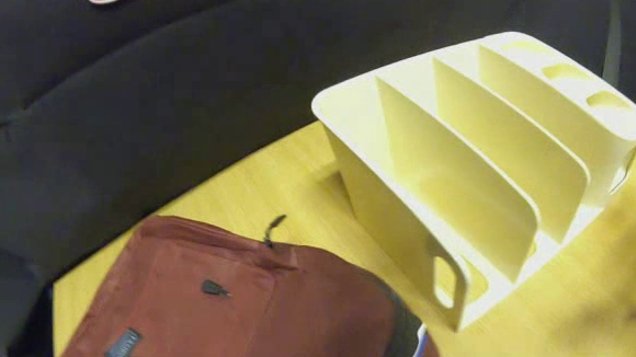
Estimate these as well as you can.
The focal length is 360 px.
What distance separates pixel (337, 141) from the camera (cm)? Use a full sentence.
Pixel (337, 141) sits 33.4 cm from the camera.

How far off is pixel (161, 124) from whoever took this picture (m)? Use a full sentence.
The estimated depth of pixel (161, 124) from the camera is 0.467 m.

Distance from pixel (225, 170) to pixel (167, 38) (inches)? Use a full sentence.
The vector from pixel (167, 38) to pixel (225, 170) has a length of 11.9 in.

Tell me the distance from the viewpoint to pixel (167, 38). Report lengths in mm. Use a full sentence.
The z-distance from the camera to pixel (167, 38) is 380 mm.

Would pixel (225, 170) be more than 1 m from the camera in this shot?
no

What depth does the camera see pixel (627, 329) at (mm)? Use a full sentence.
Relative to the camera, pixel (627, 329) sits at a depth of 243 mm.

